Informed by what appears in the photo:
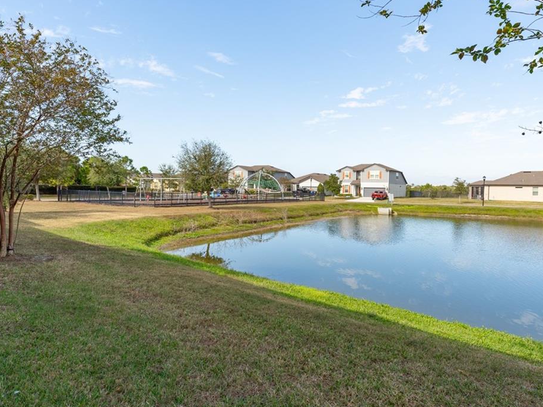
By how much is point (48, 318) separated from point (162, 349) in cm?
173

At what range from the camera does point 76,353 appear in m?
3.62

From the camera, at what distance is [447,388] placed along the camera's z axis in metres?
3.30

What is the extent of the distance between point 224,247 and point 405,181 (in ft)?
169

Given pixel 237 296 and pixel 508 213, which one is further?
pixel 508 213

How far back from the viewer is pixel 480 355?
15.0ft

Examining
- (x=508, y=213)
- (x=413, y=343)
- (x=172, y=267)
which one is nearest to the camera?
(x=413, y=343)

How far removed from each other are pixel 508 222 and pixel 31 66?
110ft

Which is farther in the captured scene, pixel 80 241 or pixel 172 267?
pixel 80 241

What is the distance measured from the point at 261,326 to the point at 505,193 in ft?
181

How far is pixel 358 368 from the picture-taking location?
12.1 feet

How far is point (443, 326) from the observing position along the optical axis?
7.17 metres

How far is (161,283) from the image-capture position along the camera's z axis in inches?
273

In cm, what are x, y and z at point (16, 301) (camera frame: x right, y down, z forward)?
(-352, 136, 512)

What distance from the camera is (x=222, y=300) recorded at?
6.16 meters

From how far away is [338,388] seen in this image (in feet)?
10.6

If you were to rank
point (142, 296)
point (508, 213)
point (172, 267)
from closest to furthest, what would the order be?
point (142, 296), point (172, 267), point (508, 213)

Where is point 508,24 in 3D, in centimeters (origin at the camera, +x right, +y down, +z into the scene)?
(197, -148, 277)

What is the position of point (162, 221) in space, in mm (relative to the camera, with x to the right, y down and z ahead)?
(-6295, 1025, 21074)

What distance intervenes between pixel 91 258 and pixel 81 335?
5.42 metres

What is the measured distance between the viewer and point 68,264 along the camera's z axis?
26.4 feet

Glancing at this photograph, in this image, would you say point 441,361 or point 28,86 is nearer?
point 441,361

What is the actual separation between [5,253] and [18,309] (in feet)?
14.0
